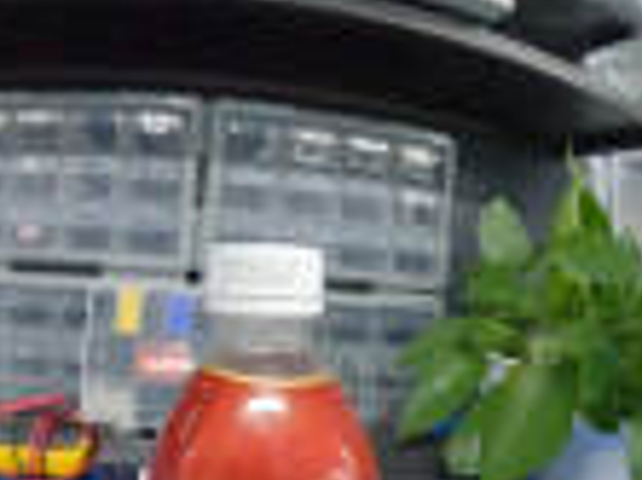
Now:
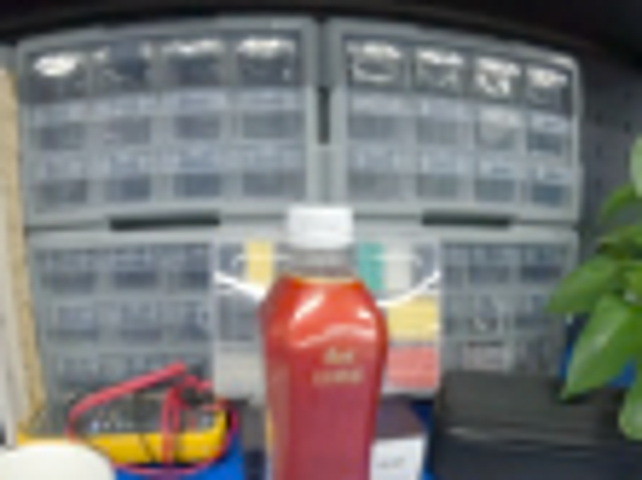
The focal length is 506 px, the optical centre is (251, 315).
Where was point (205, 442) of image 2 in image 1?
[68, 460]
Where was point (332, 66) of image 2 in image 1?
[213, 141]
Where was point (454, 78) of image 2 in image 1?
[325, 155]
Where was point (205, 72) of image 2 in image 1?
[104, 140]
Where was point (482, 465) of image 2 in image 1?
out of view
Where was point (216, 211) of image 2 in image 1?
[100, 262]
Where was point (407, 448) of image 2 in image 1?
hidden
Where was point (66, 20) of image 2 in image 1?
out of view
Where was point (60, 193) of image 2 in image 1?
out of view
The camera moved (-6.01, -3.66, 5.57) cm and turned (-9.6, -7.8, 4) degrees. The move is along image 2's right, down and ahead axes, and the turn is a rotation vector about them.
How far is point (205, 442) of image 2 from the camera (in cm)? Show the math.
In image 1: (68, 460)
Lens distortion: too large to triangulate
Estimated depth ~ 39.8 cm
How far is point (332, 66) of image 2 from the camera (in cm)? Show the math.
In image 1: (213, 141)
Lens distortion: too large to triangulate
Estimated depth ~ 40.2 cm
